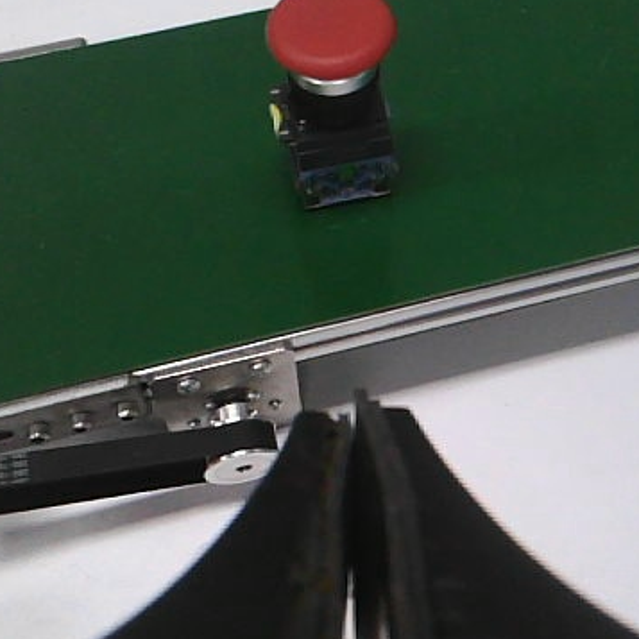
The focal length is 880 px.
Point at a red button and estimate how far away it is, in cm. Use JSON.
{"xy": [333, 27], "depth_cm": 26.0}
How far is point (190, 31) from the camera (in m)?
0.363
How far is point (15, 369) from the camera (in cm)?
28.7
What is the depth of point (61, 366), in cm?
28.8
